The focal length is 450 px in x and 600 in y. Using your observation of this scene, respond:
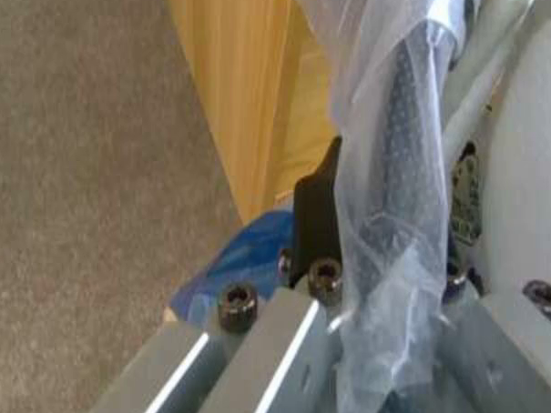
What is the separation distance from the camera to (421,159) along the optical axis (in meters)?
0.106

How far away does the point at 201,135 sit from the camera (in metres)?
0.569

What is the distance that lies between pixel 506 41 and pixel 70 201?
0.483 m

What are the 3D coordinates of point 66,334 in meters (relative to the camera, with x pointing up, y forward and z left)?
(-0.094, 0.461, 0.203)

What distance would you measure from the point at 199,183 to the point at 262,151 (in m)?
0.166

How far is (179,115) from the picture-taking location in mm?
577

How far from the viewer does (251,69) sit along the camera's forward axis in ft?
1.208

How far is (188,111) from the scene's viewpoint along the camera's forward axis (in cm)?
58.1

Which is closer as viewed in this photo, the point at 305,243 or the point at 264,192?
the point at 305,243

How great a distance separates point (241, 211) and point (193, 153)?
9.4 cm

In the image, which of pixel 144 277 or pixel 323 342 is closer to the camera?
pixel 323 342

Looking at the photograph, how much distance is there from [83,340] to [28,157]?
183 millimetres

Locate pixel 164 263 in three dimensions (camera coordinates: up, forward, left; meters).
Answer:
(-0.046, 0.500, 0.119)

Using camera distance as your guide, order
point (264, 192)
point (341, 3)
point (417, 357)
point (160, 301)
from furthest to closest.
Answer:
point (160, 301) > point (264, 192) > point (341, 3) > point (417, 357)

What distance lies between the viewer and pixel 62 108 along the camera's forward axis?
1.840 ft

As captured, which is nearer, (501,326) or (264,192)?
(501,326)

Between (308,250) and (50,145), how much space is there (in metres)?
0.511

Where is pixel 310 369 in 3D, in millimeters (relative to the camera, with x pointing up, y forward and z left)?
(-24, 87, -7)

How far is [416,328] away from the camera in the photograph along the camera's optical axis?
99 mm

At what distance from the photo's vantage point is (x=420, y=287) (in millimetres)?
102

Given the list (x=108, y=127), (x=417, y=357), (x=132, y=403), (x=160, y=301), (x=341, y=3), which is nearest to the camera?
(x=132, y=403)

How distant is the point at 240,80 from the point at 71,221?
9.37 inches

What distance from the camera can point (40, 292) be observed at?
0.474 meters
